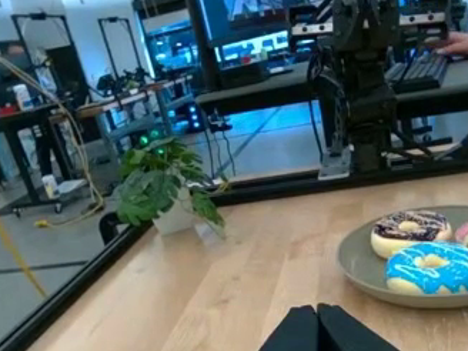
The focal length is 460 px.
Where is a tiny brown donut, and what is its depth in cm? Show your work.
Pixel: (411, 226)
Edges: (372, 240), (446, 219)
Size in pixels = sqrt((446 - 372)^2 + (240 - 219)^2) = 77 px
True size: about 8.3 cm
Distance from the camera = focal length * true size / size in pixels = 460 * 8.3 / 77 = 49.6 cm
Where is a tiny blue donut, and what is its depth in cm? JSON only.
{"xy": [433, 267], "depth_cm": 41.1}
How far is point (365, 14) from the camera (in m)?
0.50
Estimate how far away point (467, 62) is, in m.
1.32
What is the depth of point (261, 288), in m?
0.51
